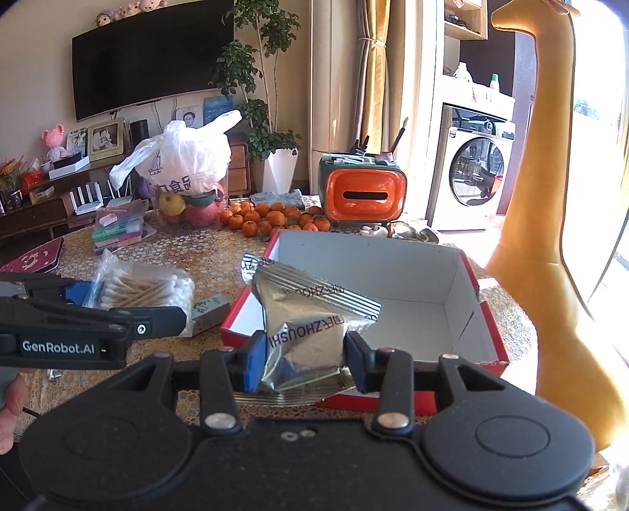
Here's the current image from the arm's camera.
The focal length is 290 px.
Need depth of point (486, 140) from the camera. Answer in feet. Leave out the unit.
4.9
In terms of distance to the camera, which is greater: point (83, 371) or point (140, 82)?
point (140, 82)
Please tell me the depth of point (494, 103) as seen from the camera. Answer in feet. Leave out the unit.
4.5
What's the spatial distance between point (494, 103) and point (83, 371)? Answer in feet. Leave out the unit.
7.2
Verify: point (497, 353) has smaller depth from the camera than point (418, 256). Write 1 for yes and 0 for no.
1
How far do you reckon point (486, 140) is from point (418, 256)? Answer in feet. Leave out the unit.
5.4
